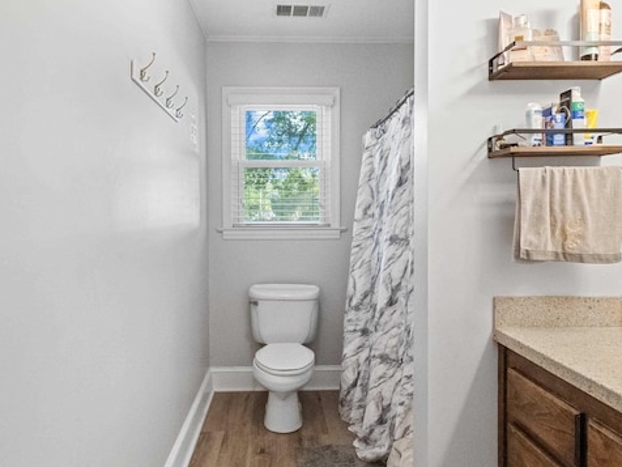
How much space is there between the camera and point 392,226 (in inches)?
87.8

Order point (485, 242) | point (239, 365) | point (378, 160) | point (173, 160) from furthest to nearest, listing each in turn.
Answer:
point (239, 365)
point (378, 160)
point (173, 160)
point (485, 242)

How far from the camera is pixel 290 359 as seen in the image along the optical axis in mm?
2475

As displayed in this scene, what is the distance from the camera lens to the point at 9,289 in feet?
2.45

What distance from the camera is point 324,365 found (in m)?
3.10

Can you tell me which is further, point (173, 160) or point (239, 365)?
point (239, 365)

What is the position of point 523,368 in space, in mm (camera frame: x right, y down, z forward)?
(634, 404, 1372)

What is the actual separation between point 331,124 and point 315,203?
546 millimetres

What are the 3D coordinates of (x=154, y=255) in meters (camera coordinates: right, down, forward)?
(-0.59, 0.08, 1.64)

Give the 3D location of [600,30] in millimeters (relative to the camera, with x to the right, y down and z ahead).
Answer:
(899, -633, 1437)

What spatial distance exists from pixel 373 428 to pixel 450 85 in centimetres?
168

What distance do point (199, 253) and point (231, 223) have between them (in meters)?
0.44

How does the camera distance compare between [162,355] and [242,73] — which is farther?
[242,73]

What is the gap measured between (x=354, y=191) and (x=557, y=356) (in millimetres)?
2010

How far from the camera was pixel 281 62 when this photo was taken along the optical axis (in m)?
2.98

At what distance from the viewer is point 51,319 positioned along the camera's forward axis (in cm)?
89

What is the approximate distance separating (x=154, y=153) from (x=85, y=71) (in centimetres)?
61

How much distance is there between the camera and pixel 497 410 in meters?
1.53

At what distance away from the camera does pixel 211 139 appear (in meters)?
2.97

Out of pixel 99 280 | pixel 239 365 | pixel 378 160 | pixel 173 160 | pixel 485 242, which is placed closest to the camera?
pixel 99 280

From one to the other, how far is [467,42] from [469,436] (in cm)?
132

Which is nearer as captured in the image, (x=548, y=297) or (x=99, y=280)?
(x=99, y=280)

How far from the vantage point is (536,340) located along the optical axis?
53.0 inches
